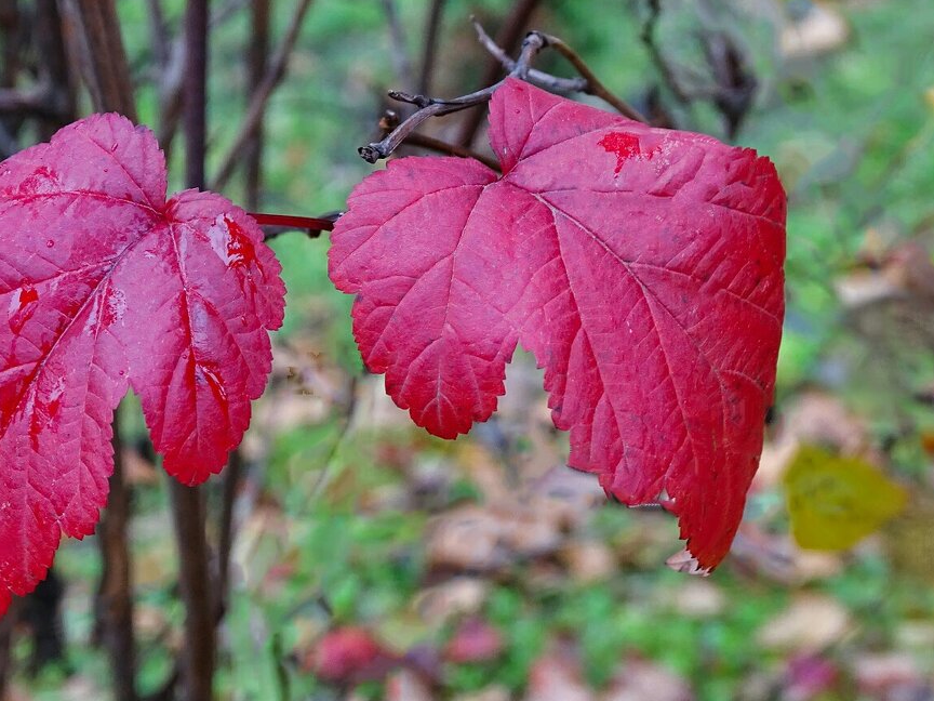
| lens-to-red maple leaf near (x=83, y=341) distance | 25.4 centimeters |
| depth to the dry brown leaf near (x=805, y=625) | 83.3 centimeters |
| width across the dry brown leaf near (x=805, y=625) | 3.4 centimeters |
